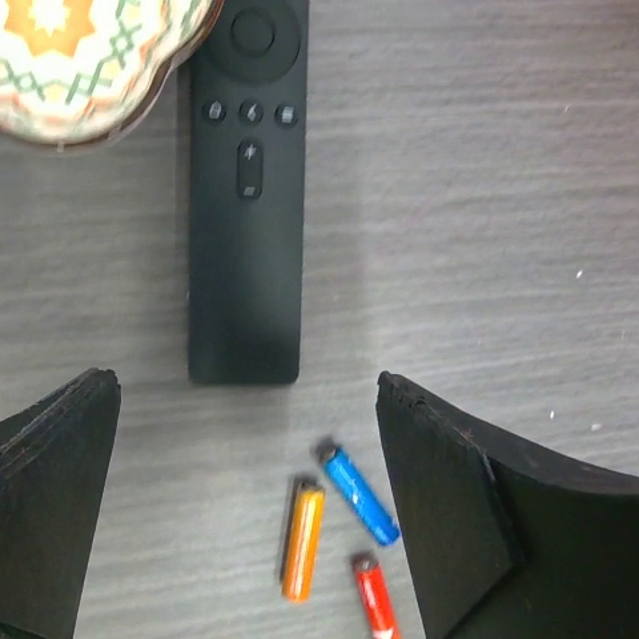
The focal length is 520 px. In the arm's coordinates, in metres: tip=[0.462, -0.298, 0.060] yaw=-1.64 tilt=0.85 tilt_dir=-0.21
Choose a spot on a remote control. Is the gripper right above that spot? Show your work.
Remote control: at (248, 240)
Going straight down, the gripper lands at: (234, 372)
Offset right in the image ~ 0.005 m
Offset up in the image ~ 0.044 m
Image right, in the arm's axes = (cos(yaw), sin(yaw)) = (cos(-1.64), sin(-1.64)) = (-0.069, -0.998)
Image up, in the arm's axes = (-sin(yaw), cos(yaw)) = (0.998, -0.069)
Move = offset right * image right + offset up * image up = 0.005 * (-0.069, -0.998) + 0.044 * (0.998, -0.069) = (0.044, -0.008) m
Target = tip + move = (0.462, -0.298) + (0.044, -0.008) = (0.506, -0.306) m
Distance to move = sqrt(0.044**2 + (-0.008)**2) = 0.045 m
Lined up (within 0.02 m)? 0.045 >= 0.02, so no
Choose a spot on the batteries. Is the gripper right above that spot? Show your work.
Batteries: at (301, 539)
Going straight down, the gripper lands at: (234, 372)
Offset right in the image ~ 0.025 m
Offset up in the image ~ -0.062 m
Image right, in the arm's axes = (cos(yaw), sin(yaw)) = (cos(-1.64), sin(-1.64)) = (-0.069, -0.998)
Image up, in the arm's axes = (-sin(yaw), cos(yaw)) = (0.998, -0.069)
Move = offset right * image right + offset up * image up = 0.025 * (-0.069, -0.998) + (-0.062) * (0.998, -0.069) = (-0.064, -0.021) m
Target = tip + move = (0.462, -0.298) + (-0.064, -0.021) = (0.398, -0.319) m
Distance to move = sqrt((-0.064)**2 + (-0.021)**2) = 0.067 m
Lined up (within 0.02 m)? 0.067 >= 0.02, so no
